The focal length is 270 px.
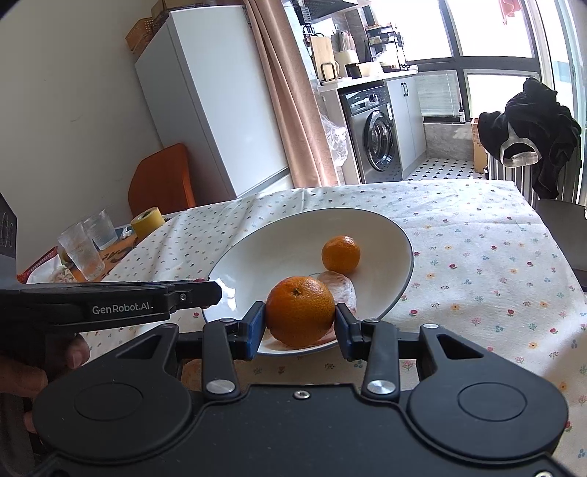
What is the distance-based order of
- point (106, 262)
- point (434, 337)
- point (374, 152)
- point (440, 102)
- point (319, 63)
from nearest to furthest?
point (434, 337) < point (106, 262) < point (319, 63) < point (374, 152) < point (440, 102)

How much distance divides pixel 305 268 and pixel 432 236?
0.503 feet

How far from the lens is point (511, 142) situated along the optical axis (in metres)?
0.758

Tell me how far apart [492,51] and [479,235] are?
2576 millimetres

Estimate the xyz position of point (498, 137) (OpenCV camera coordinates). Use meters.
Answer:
(0.764, -0.406, 0.802)

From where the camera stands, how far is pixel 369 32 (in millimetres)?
2109

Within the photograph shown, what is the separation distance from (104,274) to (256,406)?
62.2 cm

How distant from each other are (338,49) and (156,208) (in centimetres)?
232.7

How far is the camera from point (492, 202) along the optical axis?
0.314 m

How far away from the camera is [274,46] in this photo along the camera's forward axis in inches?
40.29

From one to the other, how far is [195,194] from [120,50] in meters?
0.978

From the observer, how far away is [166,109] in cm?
107.4

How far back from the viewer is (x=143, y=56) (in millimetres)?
948

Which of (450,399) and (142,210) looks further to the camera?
(142,210)

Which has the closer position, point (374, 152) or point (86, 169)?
point (86, 169)

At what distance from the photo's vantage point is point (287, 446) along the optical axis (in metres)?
0.040

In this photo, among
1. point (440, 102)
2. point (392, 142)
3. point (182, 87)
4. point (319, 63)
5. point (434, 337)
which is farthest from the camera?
point (440, 102)

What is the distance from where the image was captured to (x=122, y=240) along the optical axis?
2.123 ft

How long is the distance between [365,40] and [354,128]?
148.6cm

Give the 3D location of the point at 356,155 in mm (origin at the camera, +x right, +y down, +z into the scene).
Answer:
(347, -545, 1634)

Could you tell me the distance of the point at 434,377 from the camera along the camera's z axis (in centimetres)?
5.6

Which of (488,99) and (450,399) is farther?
(488,99)

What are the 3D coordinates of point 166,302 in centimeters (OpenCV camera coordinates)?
(-7.4, 3.3, 13.4)
